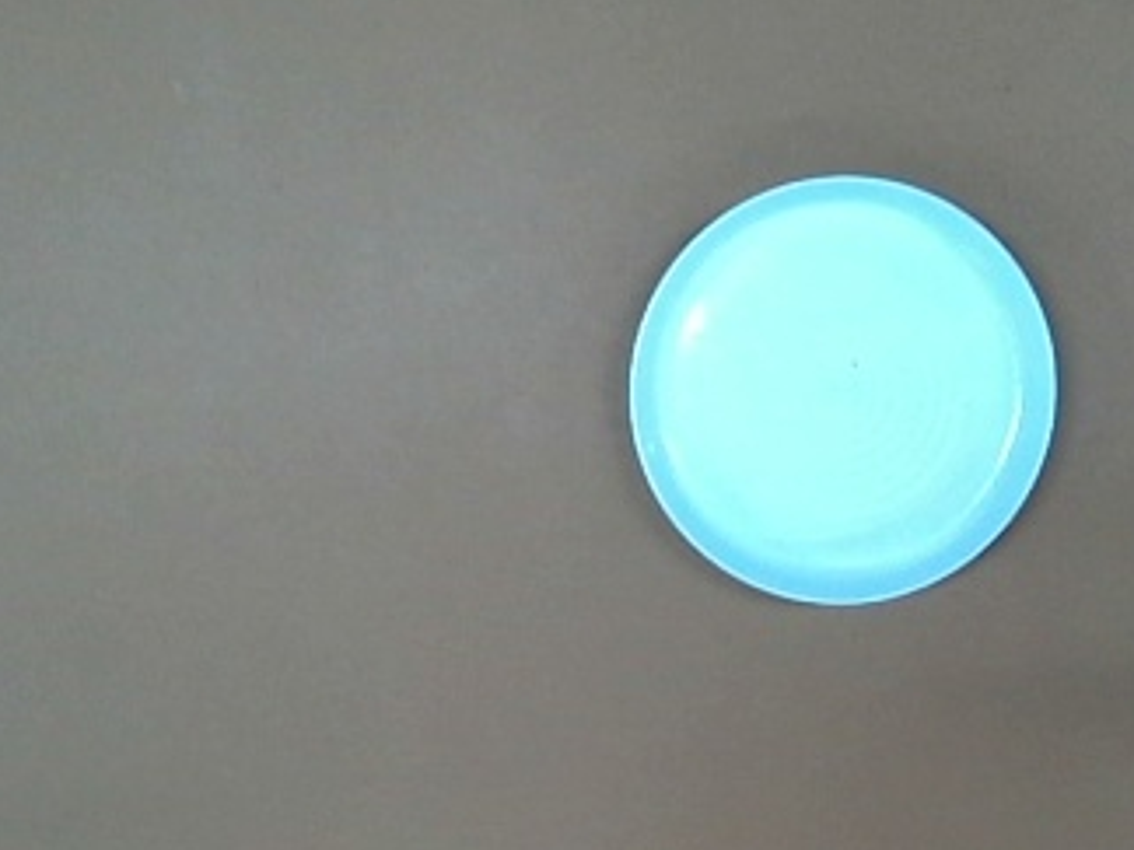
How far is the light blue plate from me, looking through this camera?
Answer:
0.600 m, roughly.
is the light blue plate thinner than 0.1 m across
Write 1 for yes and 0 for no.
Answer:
0
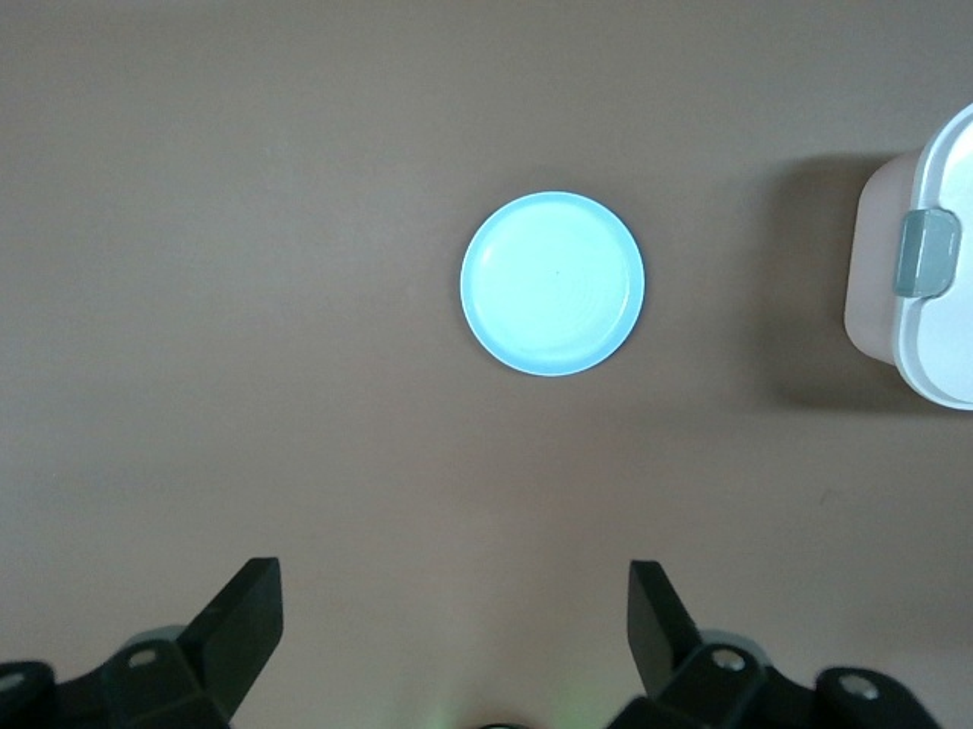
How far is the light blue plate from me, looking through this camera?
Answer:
0.606 m, roughly.
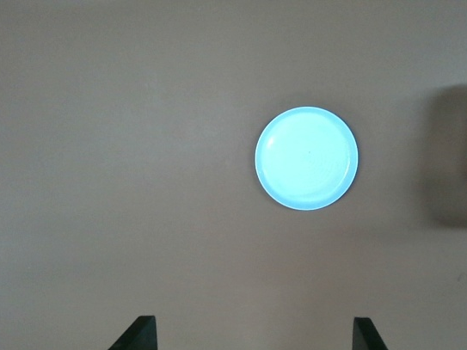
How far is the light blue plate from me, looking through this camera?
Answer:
0.610 m, roughly.
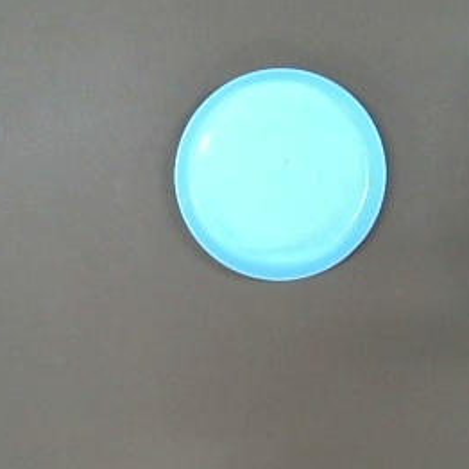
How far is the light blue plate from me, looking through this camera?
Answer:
0.620 m, roughly.
